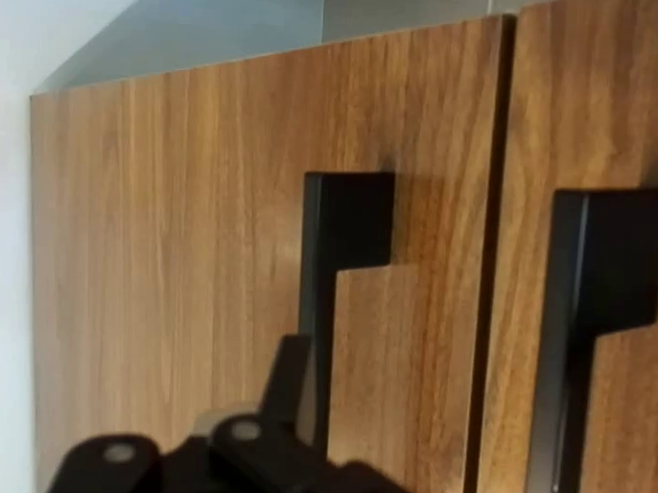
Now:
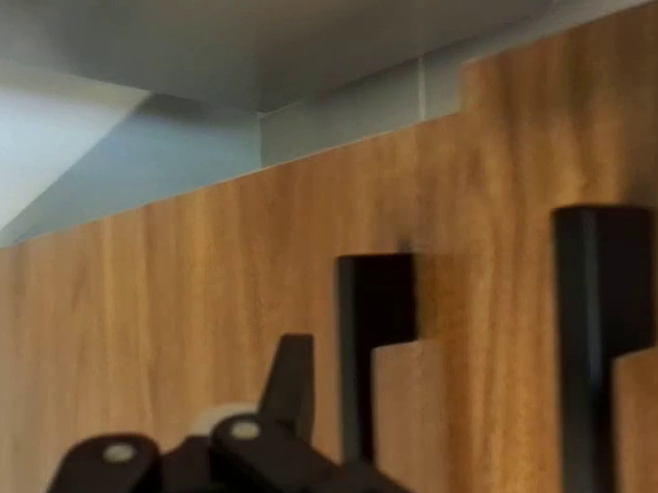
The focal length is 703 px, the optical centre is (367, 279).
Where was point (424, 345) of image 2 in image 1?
[395, 271]
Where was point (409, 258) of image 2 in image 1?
[390, 178]
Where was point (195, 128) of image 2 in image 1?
out of view
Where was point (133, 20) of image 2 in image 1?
out of view
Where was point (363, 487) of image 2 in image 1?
on the gripper
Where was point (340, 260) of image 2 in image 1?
[310, 176]
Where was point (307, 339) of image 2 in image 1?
on the gripper
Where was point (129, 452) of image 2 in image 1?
on the gripper
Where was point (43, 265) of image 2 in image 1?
[81, 118]
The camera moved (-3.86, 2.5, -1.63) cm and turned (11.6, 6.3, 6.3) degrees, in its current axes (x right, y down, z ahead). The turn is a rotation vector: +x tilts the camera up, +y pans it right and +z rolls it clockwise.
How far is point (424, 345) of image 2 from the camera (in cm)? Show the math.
Same point in image 1: (395, 271)
Lens distortion: small
Without the rotation = (395, 271) rotated by (-11.6, -6.3, -6.3) degrees = (324, 416)
Disparity in x = 324 - 424 = -100 px
Pixels from centre = 324 - 367 = -43 px
Depth = (focal length · move right - pixels from centre · move ahead) / disparity = (703 · (-3.86) - (-43) · (-1.63)) / (-100) = (-2713.58 - 70.09) / (-100) = -2783.67 / (-100) = 27.8 cm
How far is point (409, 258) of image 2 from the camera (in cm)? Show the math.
Same point in image 1: (390, 178)
Lens distortion: small
Without the rotation = (390, 178) rotated by (-11.6, -6.3, -6.3) degrees = (309, 323)
Disparity in x = 309 - 409 = -100 px
Pixels from centre = 309 - 367 = -58 px
Depth = (focal length · move right - pixels from centre · move ahead) / disparity = (703 · (-3.86) - (-58) · (-1.63)) / (-100) = (-2713.58 - 94.54) / (-100) = -2808.12 / (-100) = 28.1 cm
